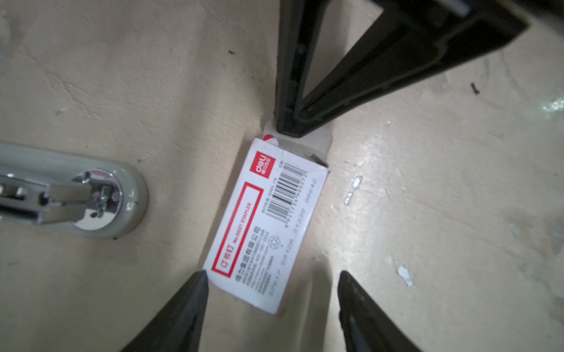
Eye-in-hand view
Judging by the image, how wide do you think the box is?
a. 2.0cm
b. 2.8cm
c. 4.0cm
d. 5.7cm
c
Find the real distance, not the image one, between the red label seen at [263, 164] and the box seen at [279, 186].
1.3cm
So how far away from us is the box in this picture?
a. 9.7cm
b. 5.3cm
a
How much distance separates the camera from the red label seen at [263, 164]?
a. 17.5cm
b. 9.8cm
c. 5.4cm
b
